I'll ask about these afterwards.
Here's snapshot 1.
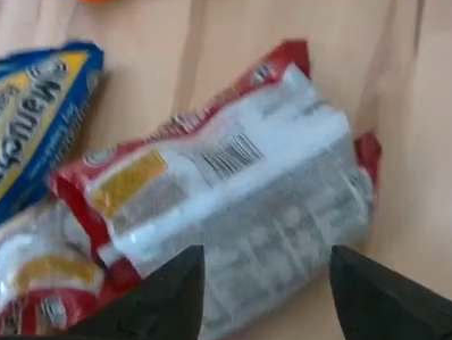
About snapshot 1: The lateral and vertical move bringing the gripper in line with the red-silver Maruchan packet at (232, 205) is 0.011 m to the left and 0.001 m up.
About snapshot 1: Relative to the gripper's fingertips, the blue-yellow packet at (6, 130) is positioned 0.134 m to the left, 0.022 m up and 0.101 m forward.
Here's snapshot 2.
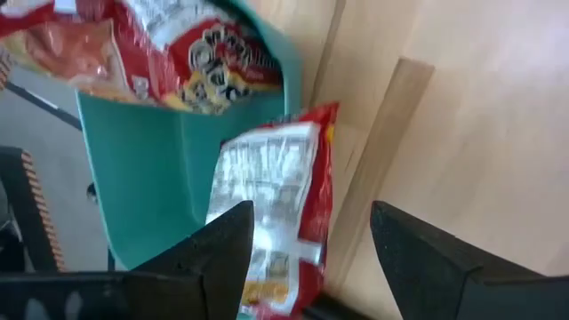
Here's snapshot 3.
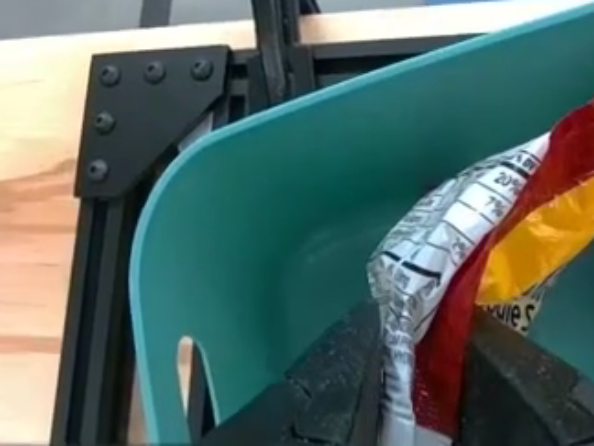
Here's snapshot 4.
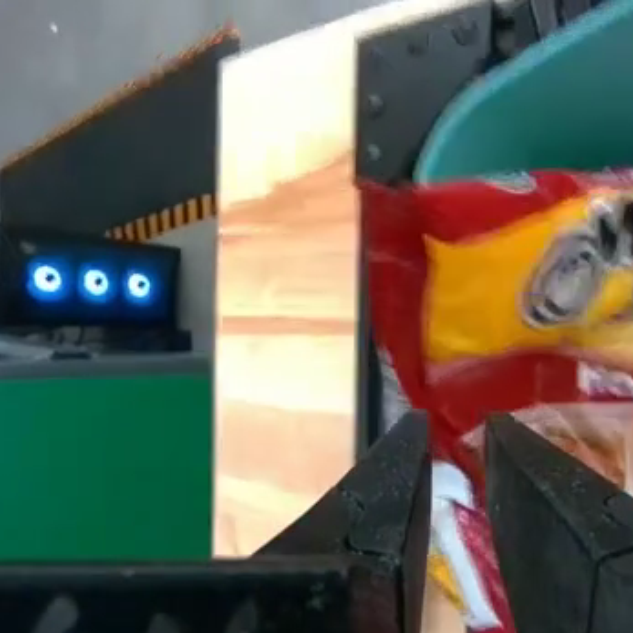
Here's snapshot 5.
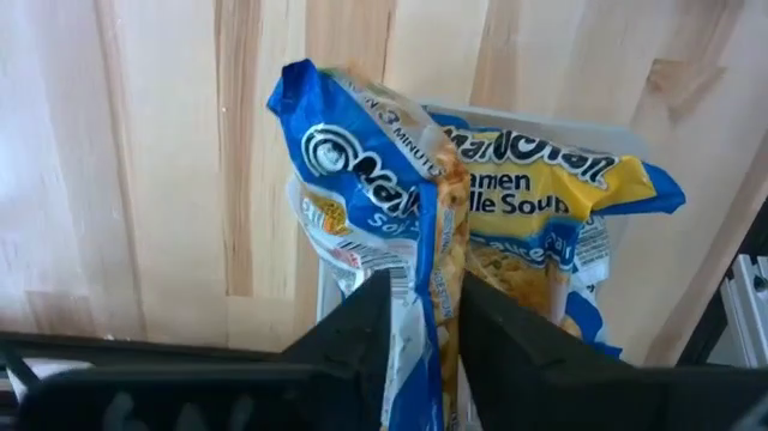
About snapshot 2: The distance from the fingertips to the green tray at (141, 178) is 0.181 m.
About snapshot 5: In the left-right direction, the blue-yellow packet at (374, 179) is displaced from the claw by 0.013 m to the left.
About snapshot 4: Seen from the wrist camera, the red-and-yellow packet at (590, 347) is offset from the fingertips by 0.031 m to the right.
